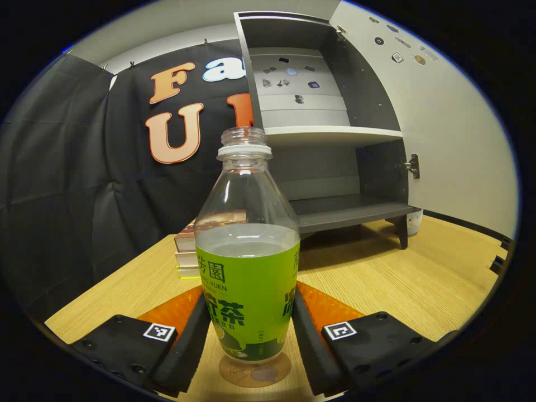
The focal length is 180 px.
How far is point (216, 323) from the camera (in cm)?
9.4
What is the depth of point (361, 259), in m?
0.35
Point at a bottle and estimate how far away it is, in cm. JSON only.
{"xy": [247, 245], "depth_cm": 8.4}
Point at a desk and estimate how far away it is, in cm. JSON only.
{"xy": [384, 278], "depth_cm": 24.9}
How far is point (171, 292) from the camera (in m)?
0.32
